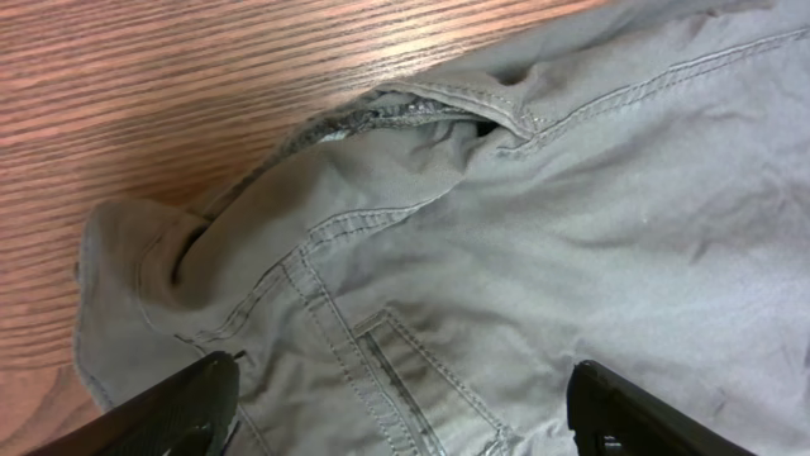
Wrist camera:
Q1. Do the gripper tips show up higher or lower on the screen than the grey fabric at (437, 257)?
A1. Lower.

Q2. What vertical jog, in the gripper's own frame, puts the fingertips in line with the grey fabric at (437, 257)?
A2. Down: 0.023 metres.

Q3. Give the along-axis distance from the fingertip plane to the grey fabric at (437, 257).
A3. 0.094 metres.

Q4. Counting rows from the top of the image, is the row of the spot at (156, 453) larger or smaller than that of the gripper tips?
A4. Larger.

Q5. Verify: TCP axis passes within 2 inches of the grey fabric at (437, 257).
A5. Yes.

